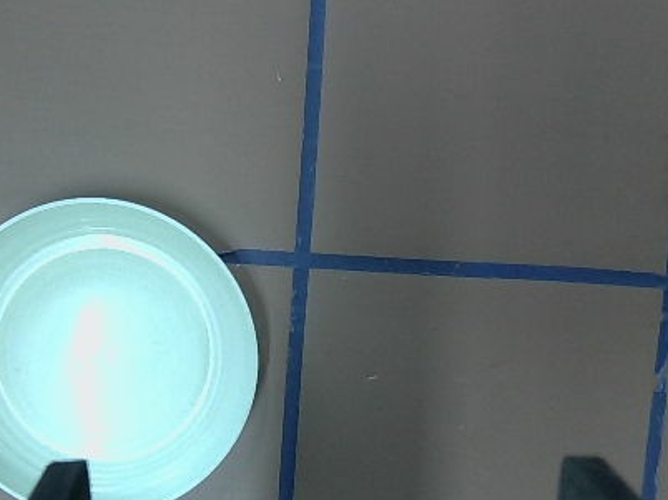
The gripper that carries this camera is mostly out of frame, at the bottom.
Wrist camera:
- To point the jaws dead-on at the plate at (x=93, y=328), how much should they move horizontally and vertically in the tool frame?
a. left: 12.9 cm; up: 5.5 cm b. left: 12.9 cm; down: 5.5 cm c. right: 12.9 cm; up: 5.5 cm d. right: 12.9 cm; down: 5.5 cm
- b. left: 12.9 cm; down: 5.5 cm
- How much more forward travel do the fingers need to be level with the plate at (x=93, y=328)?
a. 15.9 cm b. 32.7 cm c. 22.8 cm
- b. 32.7 cm
